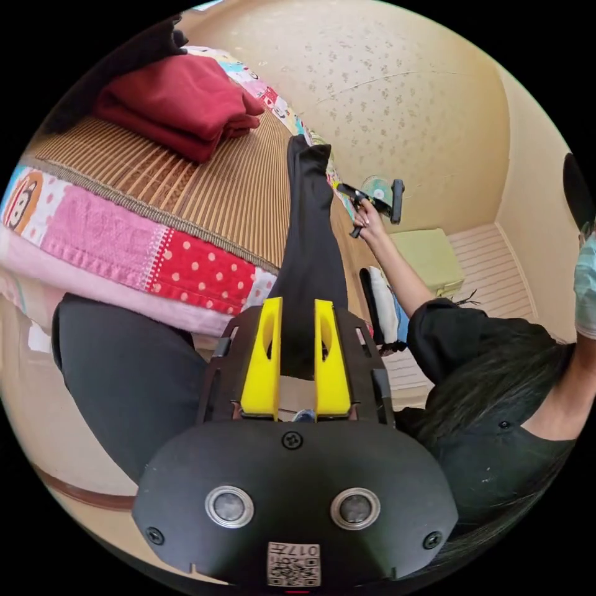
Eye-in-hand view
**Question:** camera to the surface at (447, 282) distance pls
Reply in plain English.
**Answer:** Seen from the camera, the surface at (447, 282) lies at a depth of 174.6cm.

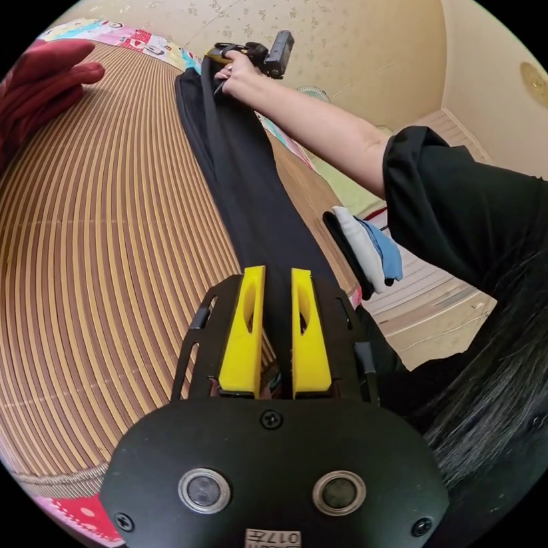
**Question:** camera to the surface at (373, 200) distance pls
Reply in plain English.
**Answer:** Seen from the camera, the surface at (373, 200) lies at a depth of 177.2cm.

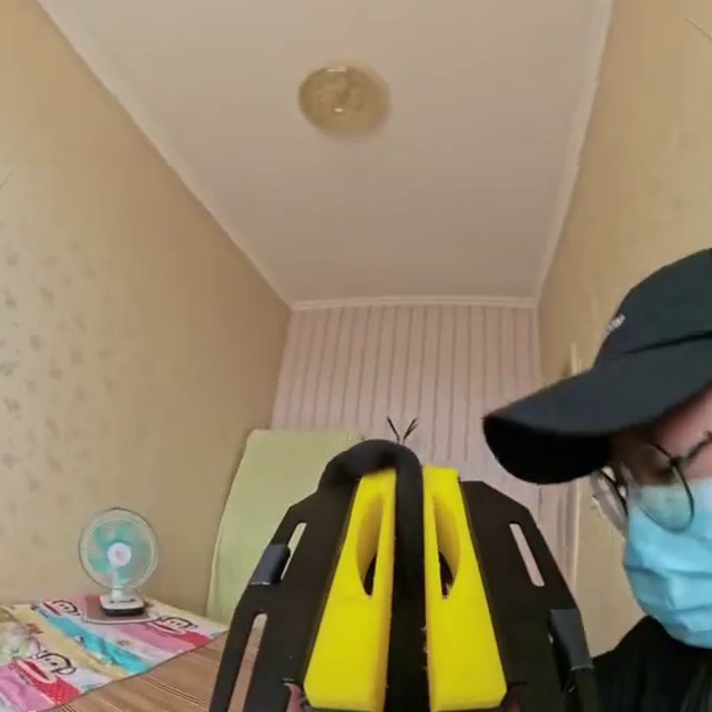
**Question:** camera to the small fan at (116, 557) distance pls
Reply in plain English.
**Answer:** Seen from the camera, the small fan at (116, 557) lies at a depth of 122.0cm.

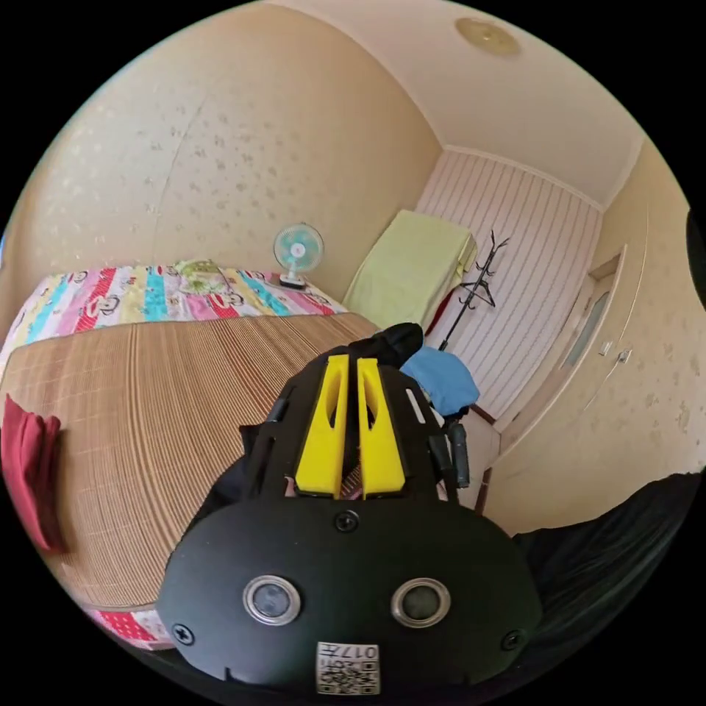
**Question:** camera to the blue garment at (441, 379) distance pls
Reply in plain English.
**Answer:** Seen from the camera, the blue garment at (441, 379) lies at a depth of 72.0cm.

